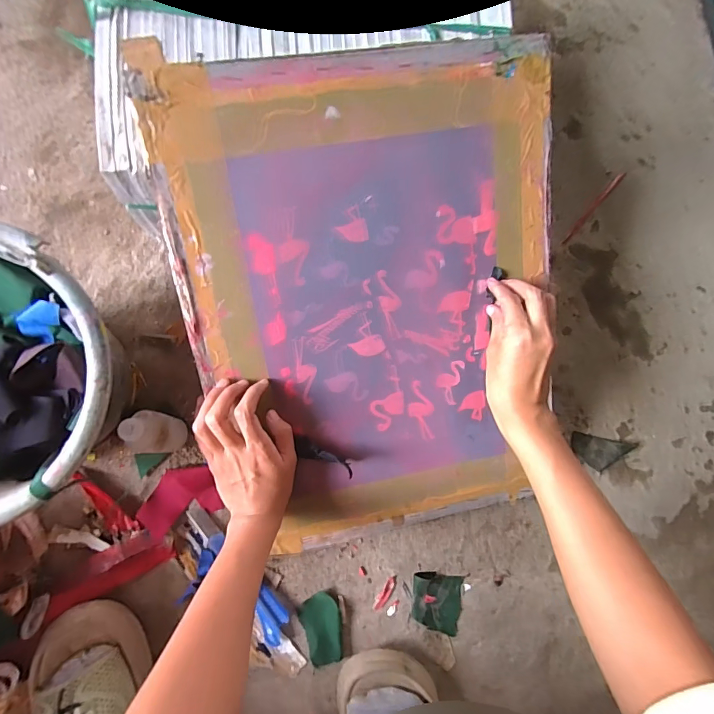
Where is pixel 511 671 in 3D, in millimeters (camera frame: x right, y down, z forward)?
(176, 357, 449)

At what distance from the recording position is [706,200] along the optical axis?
563 mm

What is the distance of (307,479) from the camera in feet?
1.317

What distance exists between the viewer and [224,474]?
1.202 feet

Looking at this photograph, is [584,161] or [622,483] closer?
[622,483]

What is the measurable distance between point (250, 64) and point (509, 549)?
0.561 metres

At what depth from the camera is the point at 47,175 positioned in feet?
1.613

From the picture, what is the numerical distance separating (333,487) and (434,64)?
15.83 inches

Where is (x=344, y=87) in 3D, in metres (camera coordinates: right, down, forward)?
(-0.010, -0.226, 0.331)

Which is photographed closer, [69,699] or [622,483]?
[69,699]

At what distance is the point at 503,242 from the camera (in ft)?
1.260

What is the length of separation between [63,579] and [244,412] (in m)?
0.303

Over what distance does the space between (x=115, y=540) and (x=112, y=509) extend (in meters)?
0.034

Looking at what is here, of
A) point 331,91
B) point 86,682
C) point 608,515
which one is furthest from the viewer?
point 86,682

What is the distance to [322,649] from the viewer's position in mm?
432

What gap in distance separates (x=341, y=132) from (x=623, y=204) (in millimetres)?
439

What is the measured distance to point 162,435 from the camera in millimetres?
401

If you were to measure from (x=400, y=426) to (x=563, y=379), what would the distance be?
24.9 cm

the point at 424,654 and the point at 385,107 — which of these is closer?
the point at 385,107

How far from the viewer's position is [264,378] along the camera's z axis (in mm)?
374

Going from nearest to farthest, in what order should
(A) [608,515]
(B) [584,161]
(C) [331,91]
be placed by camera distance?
(A) [608,515] < (C) [331,91] < (B) [584,161]

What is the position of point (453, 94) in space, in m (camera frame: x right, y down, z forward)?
(0.084, -0.228, 0.344)

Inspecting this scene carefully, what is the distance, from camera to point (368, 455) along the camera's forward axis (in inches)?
16.19
